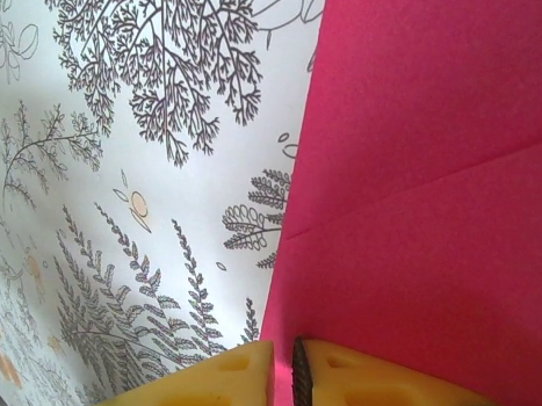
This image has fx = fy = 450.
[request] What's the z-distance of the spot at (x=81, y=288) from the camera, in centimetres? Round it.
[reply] 18 cm
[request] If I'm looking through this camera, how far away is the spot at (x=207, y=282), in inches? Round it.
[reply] 4 in
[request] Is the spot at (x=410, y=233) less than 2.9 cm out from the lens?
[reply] No
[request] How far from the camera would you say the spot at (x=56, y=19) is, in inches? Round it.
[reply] 5 in
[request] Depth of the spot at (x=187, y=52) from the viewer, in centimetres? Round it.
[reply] 9 cm
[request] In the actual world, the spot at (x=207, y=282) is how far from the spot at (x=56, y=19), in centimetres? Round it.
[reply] 8 cm
